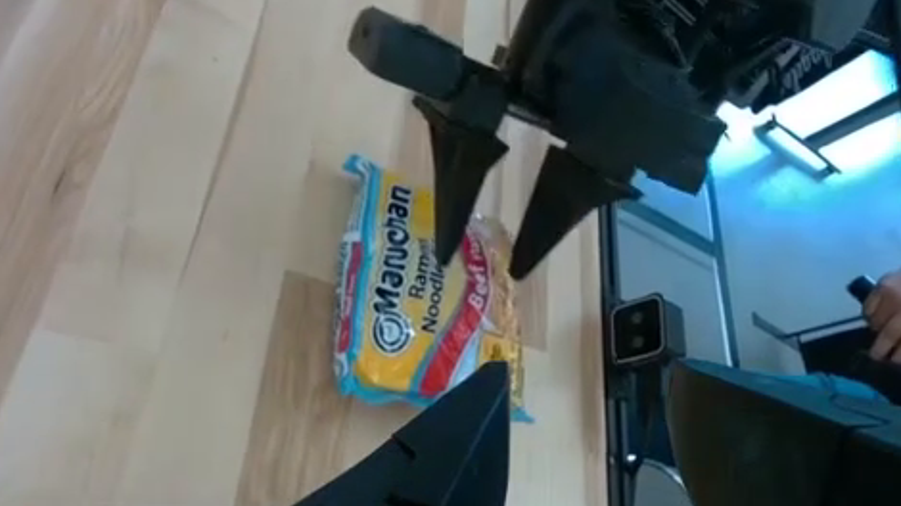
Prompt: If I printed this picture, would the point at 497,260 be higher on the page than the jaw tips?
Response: Yes.

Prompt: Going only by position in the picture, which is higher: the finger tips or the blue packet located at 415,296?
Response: The blue packet located at 415,296.

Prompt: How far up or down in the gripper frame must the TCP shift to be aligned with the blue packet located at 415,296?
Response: 59 mm down.

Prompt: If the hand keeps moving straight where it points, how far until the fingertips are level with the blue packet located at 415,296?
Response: 198 mm.

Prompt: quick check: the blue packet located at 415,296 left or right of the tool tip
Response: Left!

